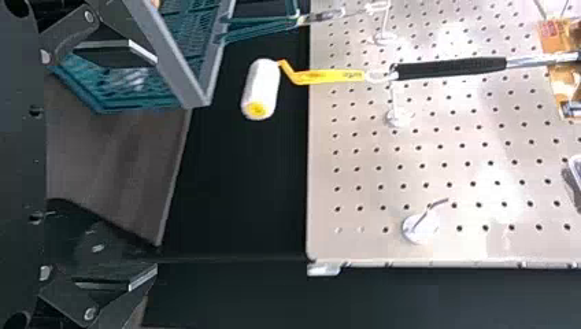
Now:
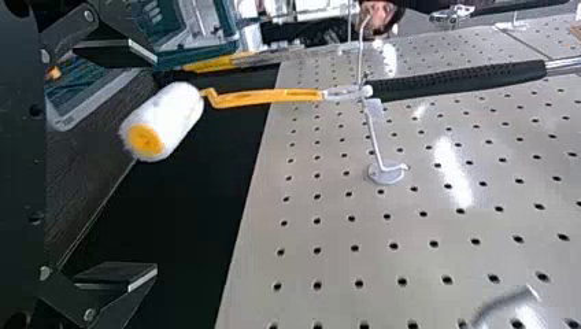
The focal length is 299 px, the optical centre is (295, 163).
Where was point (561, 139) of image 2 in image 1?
[515, 95]
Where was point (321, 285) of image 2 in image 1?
[360, 188]
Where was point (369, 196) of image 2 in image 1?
[387, 135]
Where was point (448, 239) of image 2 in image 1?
[430, 163]
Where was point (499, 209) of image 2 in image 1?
[462, 145]
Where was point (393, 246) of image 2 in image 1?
[400, 166]
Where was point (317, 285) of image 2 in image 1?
[358, 188]
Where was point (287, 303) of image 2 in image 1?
[343, 197]
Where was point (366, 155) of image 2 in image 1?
[386, 103]
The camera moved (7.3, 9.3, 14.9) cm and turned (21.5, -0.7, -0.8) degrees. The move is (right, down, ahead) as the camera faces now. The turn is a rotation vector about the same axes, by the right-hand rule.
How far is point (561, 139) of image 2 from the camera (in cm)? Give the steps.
In image 1: (515, 95)
Lens distortion: small
Without the rotation = (515, 95) rotated by (-21.5, 0.7, 0.8) degrees = (518, 212)
Disparity in y = 212 - 139 = 73 px
Pixels from centre = 212 - 163 = 49 px
Depth = (focal length × move down - pixels from centre × move ahead) / disparity = (299 × 9.3 - 49 × 14.9) / 73 = (2780.7 - 730.1) / 73 = 2050.6 / 73 = 28.1 cm
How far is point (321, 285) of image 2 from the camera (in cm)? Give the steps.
In image 1: (360, 188)
Lens distortion: small
Without the rotation = (360, 188) rotated by (-21.5, 0.7, 0.8) degrees = (370, 312)
Disparity in x = 370 - 321 = 49 px
Pixels from centre = 370 - 295 = 75 px
Depth = (focal length × move right - pixels from centre × move ahead) / disparity = (299 × 7.3 - 75 × 14.9) / 49 = (2182.7 - 1117.5) / 49 = 1065.2 / 49 = 21.7 cm
